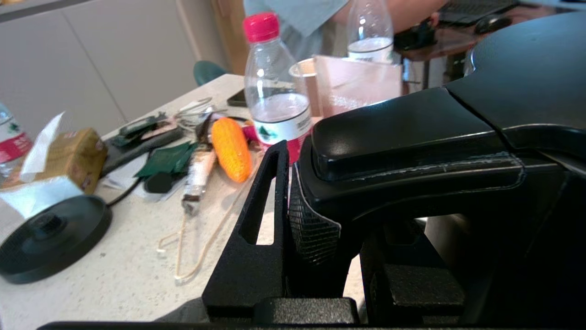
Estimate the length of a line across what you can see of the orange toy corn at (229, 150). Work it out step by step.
Physical size ≈ 4.6 cm
Edge pixels: (217, 155), (246, 144)
Apparent size = √((246 − 217)² + (155 − 144)²) = 31 px
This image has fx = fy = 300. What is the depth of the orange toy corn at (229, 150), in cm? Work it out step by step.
Distance = focal length × physical size ÷ apparent size = 300 × 4.6 ÷ 31 = 44.5 cm
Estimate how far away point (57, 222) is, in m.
0.385
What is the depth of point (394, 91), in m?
0.253
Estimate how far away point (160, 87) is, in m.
1.747
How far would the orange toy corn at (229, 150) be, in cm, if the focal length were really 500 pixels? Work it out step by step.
Distance = focal length × physical size ÷ apparent size = 500 × 4.6 ÷ 31 = 74.2 cm
